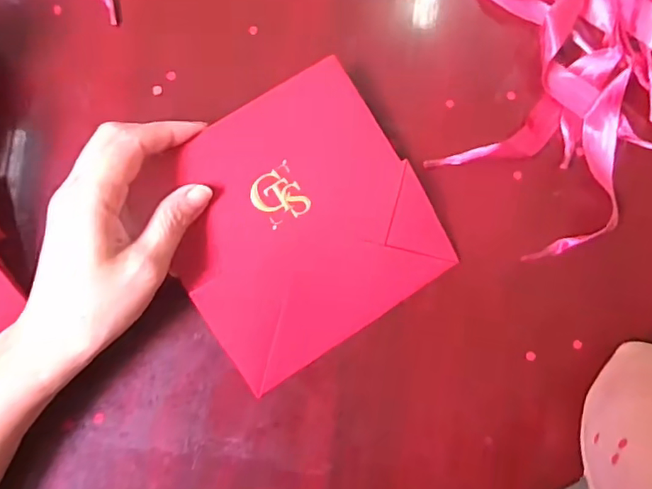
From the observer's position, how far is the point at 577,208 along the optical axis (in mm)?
340

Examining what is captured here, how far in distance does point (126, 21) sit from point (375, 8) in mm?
153

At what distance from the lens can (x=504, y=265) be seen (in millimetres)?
334

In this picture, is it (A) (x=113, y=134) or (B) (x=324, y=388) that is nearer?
(A) (x=113, y=134)

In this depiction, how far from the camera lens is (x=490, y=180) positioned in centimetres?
34.0

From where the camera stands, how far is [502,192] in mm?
340

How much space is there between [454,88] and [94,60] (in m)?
0.219

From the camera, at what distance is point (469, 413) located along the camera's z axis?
0.324 meters

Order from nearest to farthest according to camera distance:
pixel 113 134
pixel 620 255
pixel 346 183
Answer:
pixel 113 134 → pixel 346 183 → pixel 620 255

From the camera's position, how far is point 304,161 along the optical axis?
1.017ft

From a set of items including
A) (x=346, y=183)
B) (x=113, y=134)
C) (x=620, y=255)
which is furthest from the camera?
(x=620, y=255)

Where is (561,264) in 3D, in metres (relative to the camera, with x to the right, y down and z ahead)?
(0.143, 0.012, 0.336)

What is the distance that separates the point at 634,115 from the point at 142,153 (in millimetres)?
304

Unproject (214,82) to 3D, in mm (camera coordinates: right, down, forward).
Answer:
(-67, -98, 335)

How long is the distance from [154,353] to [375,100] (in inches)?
7.79

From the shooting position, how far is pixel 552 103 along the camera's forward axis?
0.349 m

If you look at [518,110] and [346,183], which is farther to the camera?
[518,110]

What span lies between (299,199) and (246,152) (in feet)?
0.127

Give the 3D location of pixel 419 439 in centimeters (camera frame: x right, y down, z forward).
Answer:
(5.4, 11.3, 32.0)

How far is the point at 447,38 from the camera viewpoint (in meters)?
0.351

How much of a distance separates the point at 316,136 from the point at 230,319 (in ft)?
0.364

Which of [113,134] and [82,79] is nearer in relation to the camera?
[113,134]

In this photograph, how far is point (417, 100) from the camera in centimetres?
34.5
